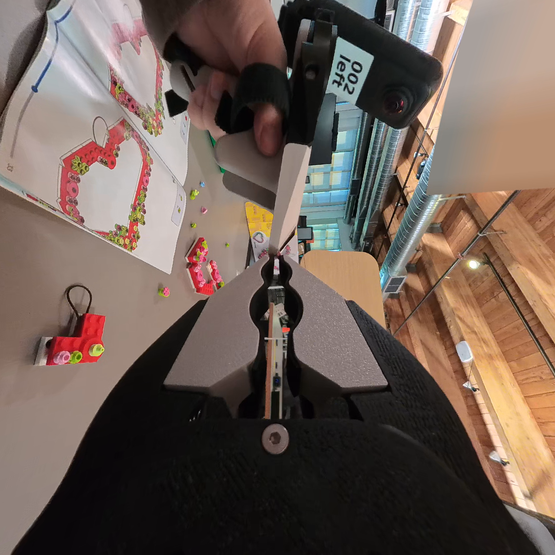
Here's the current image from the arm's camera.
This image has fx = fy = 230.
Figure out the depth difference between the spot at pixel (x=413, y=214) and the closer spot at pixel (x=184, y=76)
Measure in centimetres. 326.6
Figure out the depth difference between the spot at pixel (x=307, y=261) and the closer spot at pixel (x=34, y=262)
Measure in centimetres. 50.9
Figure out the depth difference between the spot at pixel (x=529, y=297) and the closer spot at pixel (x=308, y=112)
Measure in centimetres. 208.7
